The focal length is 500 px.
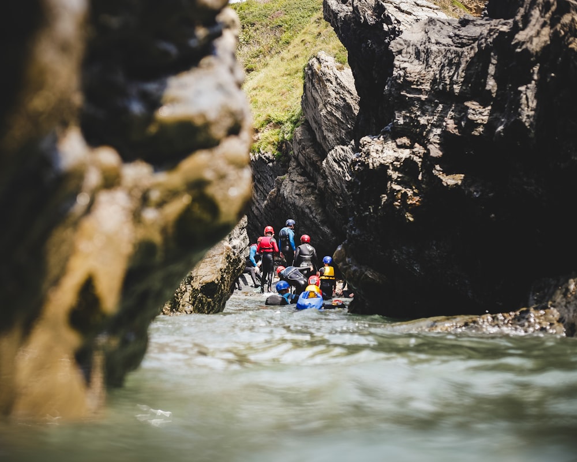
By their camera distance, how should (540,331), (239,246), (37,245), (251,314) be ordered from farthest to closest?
(239,246) > (251,314) > (540,331) > (37,245)

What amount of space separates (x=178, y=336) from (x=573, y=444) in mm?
4117

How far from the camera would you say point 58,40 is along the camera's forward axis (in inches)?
59.8

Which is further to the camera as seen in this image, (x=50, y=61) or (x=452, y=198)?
(x=452, y=198)

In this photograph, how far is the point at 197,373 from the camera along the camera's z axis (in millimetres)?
3873

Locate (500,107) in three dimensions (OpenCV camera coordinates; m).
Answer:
(3.11, -1.81, 7.36)

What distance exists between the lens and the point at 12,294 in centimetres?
186

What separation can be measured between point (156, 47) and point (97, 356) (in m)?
1.55

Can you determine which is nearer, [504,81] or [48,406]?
[48,406]

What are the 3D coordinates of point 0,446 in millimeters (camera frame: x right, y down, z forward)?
(-1218, 912, 2121)

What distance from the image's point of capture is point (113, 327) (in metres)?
2.60

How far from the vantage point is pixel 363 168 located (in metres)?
8.77

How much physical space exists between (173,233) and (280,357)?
8.20 ft

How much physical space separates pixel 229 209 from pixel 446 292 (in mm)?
6744

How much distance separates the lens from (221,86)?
2441 millimetres

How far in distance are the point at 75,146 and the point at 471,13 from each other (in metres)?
30.0

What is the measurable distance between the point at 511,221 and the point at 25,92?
700 cm

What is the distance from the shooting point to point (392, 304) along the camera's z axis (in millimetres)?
9430

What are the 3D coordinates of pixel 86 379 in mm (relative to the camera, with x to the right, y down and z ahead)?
(-1016, 747, 2529)

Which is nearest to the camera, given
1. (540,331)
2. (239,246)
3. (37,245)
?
(37,245)

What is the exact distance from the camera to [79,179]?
6.04ft

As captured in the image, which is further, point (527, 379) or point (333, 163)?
point (333, 163)

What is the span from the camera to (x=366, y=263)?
9625 millimetres
